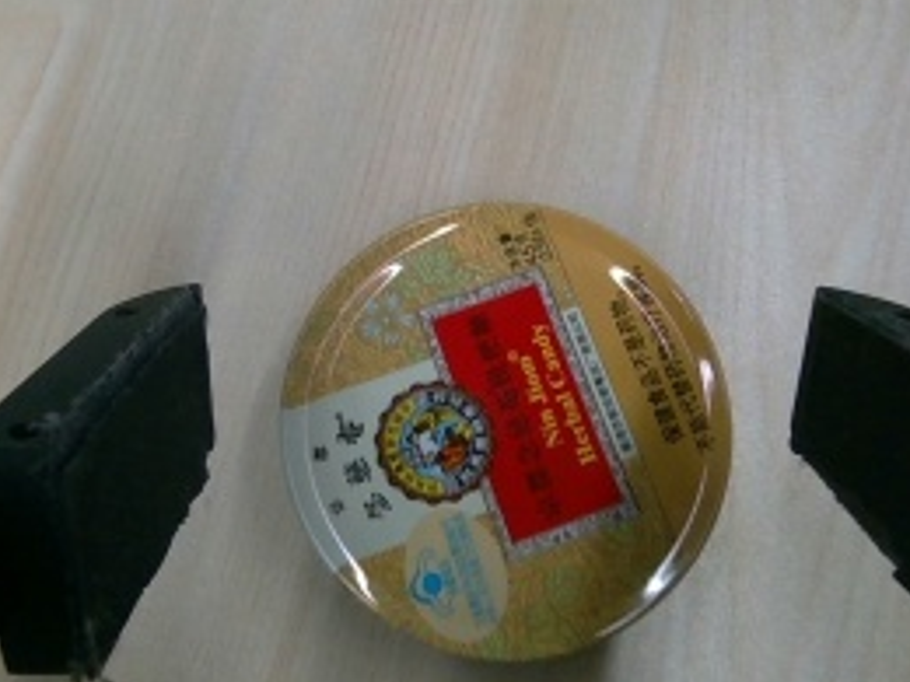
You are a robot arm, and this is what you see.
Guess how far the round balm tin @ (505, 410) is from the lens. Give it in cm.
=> 11.7
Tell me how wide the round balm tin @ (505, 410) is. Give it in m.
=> 0.069
